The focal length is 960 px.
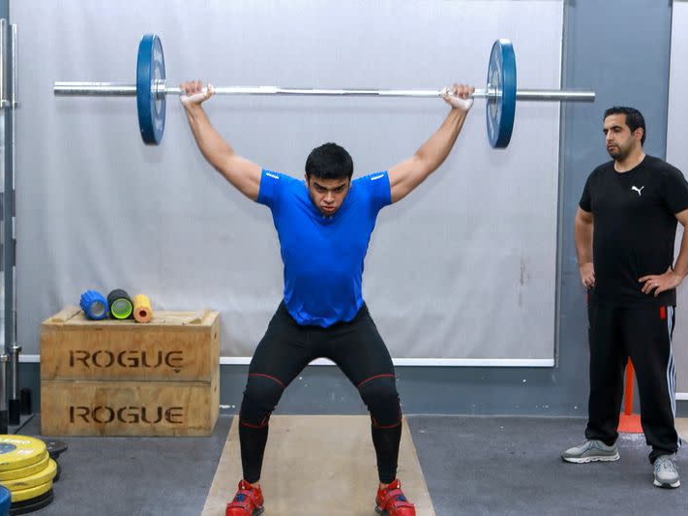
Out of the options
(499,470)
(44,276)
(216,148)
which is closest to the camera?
(216,148)

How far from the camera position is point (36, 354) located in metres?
4.21

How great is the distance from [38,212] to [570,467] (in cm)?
244

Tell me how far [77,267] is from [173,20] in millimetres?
1140

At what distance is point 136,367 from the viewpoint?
3861 millimetres

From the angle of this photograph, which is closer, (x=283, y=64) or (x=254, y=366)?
(x=254, y=366)

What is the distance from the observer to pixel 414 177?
3.00 m

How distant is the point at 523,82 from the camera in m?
4.15

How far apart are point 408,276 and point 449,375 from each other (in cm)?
49

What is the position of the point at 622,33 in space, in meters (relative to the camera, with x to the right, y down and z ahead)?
(1.21, -0.97, 4.17)

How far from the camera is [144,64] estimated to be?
293 centimetres

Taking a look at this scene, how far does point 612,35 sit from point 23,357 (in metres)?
2.93

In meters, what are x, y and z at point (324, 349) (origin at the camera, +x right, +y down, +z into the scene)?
(-0.06, 0.28, 2.95)

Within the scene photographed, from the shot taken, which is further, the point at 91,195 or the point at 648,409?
the point at 91,195

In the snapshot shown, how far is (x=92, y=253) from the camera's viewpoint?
416 cm

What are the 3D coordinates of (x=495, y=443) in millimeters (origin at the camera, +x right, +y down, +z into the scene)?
(616, 753, 3895)

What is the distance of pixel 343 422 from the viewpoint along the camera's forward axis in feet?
13.6

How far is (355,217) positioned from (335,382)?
1.51 meters

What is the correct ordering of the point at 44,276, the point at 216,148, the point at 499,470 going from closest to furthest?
the point at 216,148 → the point at 499,470 → the point at 44,276

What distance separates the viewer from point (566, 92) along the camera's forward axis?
3069mm

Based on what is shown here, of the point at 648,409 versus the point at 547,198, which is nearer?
the point at 648,409

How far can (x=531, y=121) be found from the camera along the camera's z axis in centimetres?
417

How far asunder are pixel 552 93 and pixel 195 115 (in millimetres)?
1136
